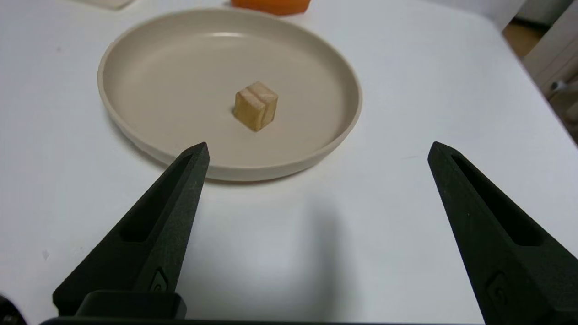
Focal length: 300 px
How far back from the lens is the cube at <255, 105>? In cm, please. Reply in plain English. The cube at <255, 105> is at a depth of 23.3 centimetres.
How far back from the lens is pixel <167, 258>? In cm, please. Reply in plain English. Pixel <167, 258> is at a depth of 8.5 centimetres.
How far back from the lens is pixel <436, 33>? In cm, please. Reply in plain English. Pixel <436, 33> is at a depth of 45.7 centimetres.
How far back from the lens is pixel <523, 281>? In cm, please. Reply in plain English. Pixel <523, 281> is at a depth of 7.0 centimetres.
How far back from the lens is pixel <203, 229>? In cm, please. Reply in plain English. Pixel <203, 229> is at a depth of 19.2 centimetres.
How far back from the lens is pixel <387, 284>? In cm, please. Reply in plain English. Pixel <387, 284> is at a depth of 19.3 centimetres.
